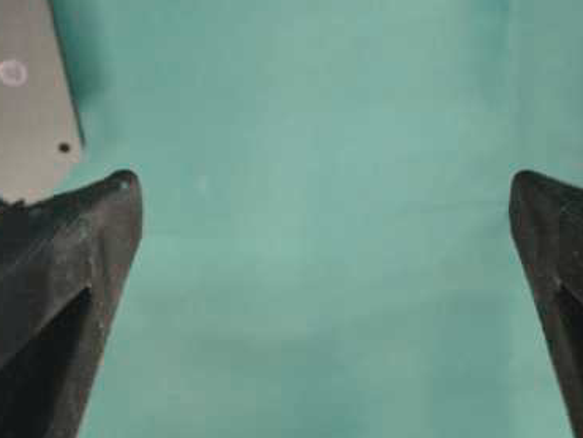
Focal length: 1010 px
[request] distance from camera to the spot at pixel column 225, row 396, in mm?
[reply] About 511 mm.
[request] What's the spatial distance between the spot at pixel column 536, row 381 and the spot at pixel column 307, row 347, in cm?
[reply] Around 11.8 cm.
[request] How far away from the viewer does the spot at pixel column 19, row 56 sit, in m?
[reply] 0.393 m, roughly.
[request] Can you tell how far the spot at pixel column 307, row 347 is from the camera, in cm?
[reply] I'd say 49.4 cm.
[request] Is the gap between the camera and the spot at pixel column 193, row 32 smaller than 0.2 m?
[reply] no
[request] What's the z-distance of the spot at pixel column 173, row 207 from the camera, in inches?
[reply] That's 17.7 in.
